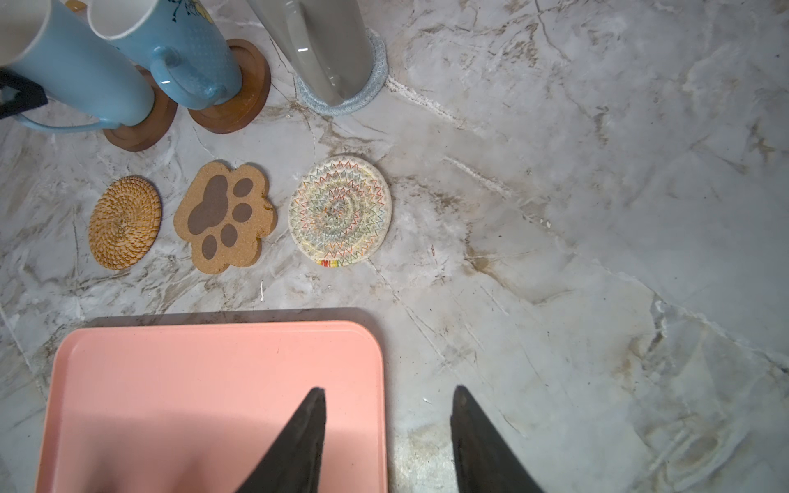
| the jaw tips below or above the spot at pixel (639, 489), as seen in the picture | above |
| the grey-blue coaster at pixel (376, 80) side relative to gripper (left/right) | left |
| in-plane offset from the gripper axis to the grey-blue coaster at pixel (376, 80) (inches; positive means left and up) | 1, 4 |
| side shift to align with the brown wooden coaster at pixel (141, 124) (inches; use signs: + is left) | 12 |
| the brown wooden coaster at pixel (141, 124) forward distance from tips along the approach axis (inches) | 12 |
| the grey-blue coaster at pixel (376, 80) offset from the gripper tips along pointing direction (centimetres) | 26 |
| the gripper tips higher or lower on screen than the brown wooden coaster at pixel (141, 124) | lower |
